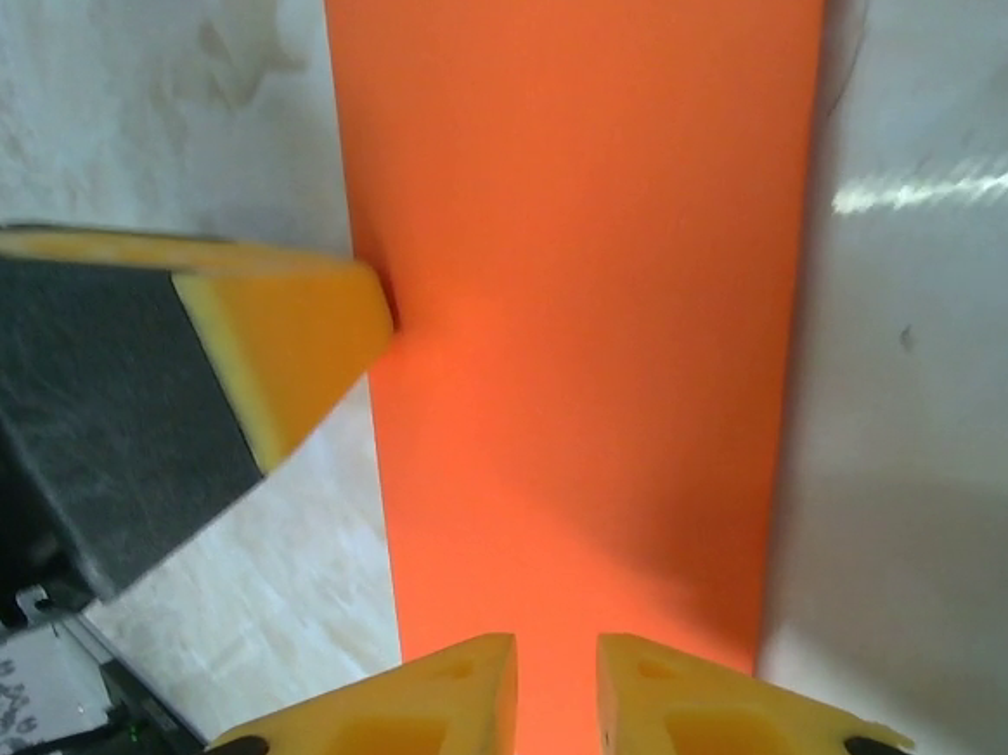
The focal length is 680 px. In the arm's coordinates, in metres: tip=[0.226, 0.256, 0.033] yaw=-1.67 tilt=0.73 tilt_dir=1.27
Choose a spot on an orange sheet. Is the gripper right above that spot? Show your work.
Orange sheet: pixel (575, 158)
Going straight down, the gripper lands at: (658, 588)
Error right in the picture ≈ -0.015 m
Error up in the picture ≈ 0.067 m
Picture right, in the arm's axes = (cos(yaw), sin(yaw)) = (cos(-1.67), sin(-1.67)) = (-0.099, -0.995)
Picture up, in the arm's axes = (-sin(yaw), cos(yaw)) = (0.995, -0.099)
Move = error right × picture right + error up × picture up = -0.015 × (-0.099, -0.995) + 0.067 × (0.995, -0.099) = (0.068, 0.008) m
New position = tip + move = (0.226, 0.256) + (0.068, 0.008) = (0.294, 0.264) m
Distance to move = √(0.068² + 0.008²) = 0.068 m
Lined up (within 0.02 m)? 0.068 ≥ 0.02, so no
